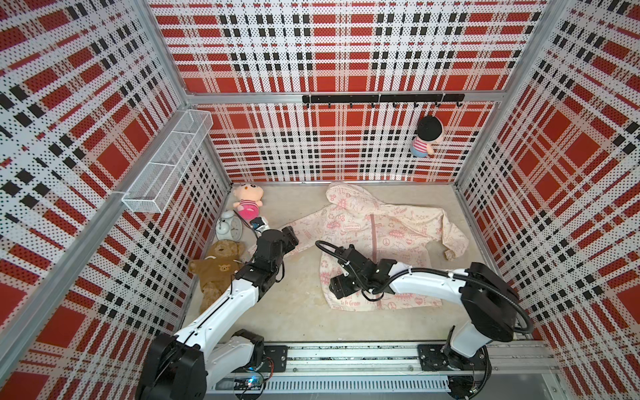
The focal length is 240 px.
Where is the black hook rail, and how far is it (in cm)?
(438, 98), 89.9 cm
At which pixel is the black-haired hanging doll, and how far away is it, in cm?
(430, 127), 93.9 cm
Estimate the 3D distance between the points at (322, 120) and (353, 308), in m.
0.74
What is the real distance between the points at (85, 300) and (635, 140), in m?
1.29
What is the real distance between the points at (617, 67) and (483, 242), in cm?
69.6
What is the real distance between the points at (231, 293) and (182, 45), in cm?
80.5
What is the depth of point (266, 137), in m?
1.07
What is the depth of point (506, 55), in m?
0.82
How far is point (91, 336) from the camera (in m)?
0.57
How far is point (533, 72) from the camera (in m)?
0.82
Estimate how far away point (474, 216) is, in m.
1.16
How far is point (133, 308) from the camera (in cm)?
68.6
